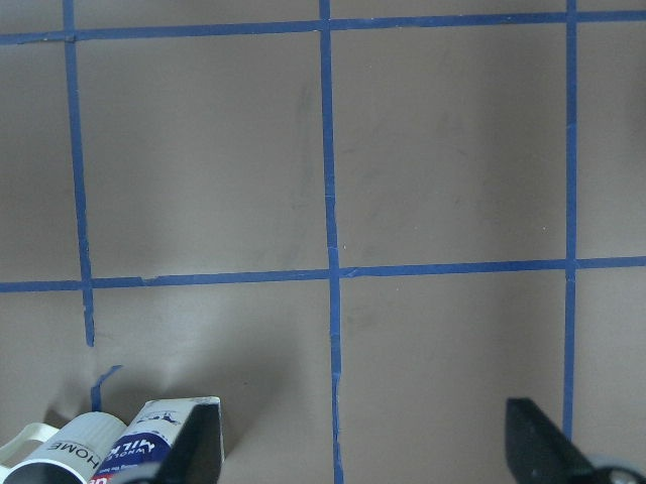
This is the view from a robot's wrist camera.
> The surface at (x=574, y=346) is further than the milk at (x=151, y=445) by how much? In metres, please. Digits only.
0.093
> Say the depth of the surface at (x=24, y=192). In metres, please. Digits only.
0.455
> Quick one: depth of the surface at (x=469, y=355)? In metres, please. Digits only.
0.475
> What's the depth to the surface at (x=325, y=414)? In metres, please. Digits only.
0.479
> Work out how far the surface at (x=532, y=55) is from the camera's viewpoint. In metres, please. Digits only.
0.448
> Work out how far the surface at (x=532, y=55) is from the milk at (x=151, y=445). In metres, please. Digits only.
0.488
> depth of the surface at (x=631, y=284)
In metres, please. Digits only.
0.470
